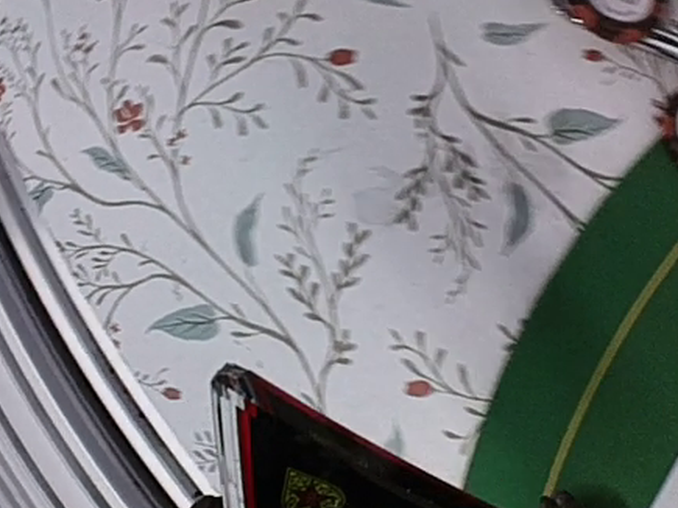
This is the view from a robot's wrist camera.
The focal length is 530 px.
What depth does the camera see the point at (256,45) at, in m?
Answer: 0.205 meters.
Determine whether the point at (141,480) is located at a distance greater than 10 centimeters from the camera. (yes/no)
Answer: Yes.
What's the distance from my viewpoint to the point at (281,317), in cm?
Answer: 20.6 centimeters.
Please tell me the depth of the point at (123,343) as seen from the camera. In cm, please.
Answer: 21.9 centimeters.
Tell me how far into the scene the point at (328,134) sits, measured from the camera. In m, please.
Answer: 0.201 meters.
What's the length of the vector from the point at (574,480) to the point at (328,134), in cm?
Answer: 16.9 centimeters.
